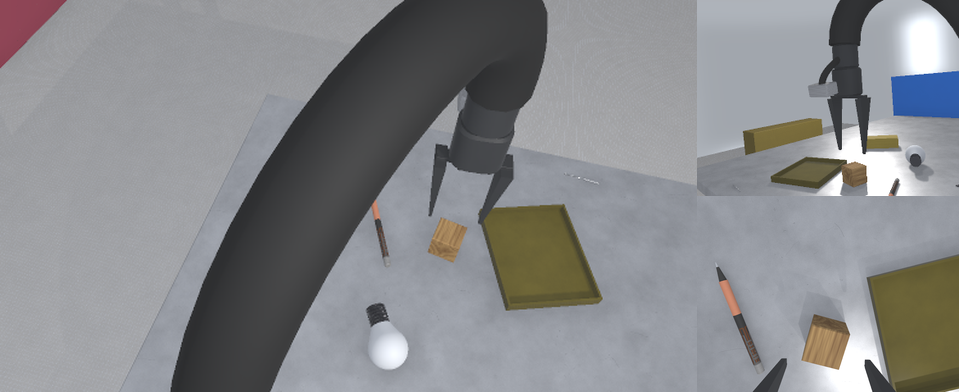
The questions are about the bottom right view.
The end effector reaches the pen at column 740, row 321 with its fingertips after moving 99 millimeters left, 16 millimeters up and 60 millimeters forward.
The remaining forward travel before the fingers are even with the tray at column 919, row 325 is 70 millimeters.
Compared with the jaws, the tray at column 919, row 325 is off to the right.
To touch the cube at column 826, row 342, the robot must shift its gripper 0 millimeters right, 3 millimeters up and 31 millimeters forward.
